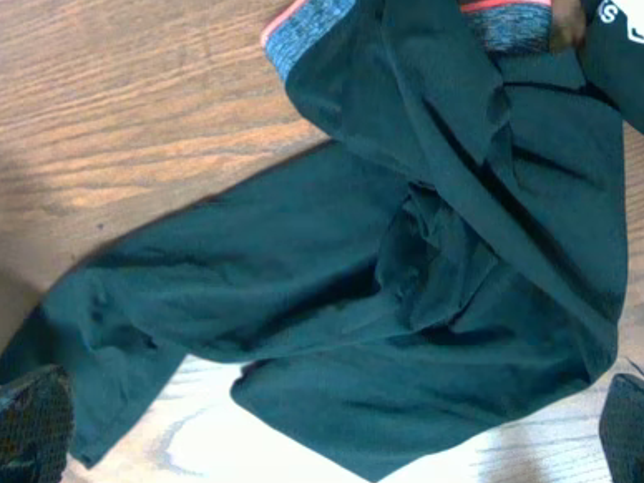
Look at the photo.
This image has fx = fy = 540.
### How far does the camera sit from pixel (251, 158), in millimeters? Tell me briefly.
The z-distance from the camera to pixel (251, 158) is 433 mm.

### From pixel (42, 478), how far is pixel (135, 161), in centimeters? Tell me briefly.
Measured point to point, pixel (42, 478) and pixel (135, 161) are 39.5 cm apart.

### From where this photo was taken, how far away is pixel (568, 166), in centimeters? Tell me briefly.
Measured from the camera, pixel (568, 166) is 34.5 cm away.

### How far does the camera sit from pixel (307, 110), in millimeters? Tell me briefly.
Relative to the camera, pixel (307, 110) sits at a depth of 390 mm.

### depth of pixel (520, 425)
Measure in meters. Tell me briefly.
The estimated depth of pixel (520, 425) from the camera is 0.415 m.

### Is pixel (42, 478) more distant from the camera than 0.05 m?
yes

